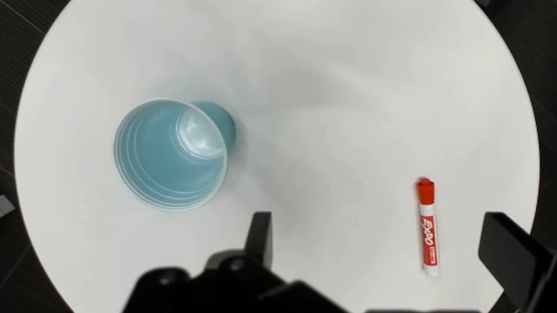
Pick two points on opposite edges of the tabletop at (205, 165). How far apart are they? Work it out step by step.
True span: about 59.5 cm
Opposite edges: (15, 165), (538, 165)
Span in pixels = 538 - 15 = 523 px
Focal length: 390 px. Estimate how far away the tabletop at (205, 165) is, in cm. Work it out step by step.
Depth = focal length * true span / span in pixels = 390 * 59.5 / 523 = 44.4 cm
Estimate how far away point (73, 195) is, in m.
0.453
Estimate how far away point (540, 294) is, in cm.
9.4
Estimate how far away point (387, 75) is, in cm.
40.3
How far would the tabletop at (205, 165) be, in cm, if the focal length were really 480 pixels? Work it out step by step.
Depth = focal length * true span / span in pixels = 480 * 59.5 / 523 = 54.6 cm
